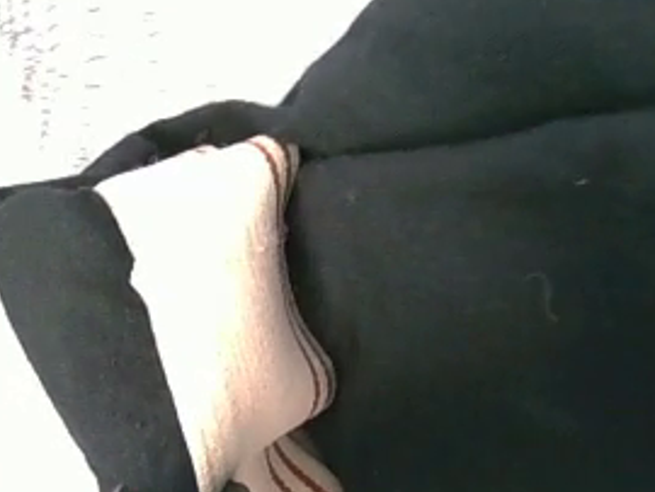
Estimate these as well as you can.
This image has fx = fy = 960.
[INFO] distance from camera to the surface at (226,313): 12.9 cm
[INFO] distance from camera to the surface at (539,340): 12.0 cm
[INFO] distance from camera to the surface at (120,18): 19.0 cm
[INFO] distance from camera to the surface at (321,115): 14.0 cm
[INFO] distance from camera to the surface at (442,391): 13.1 cm
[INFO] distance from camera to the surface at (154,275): 12.2 cm
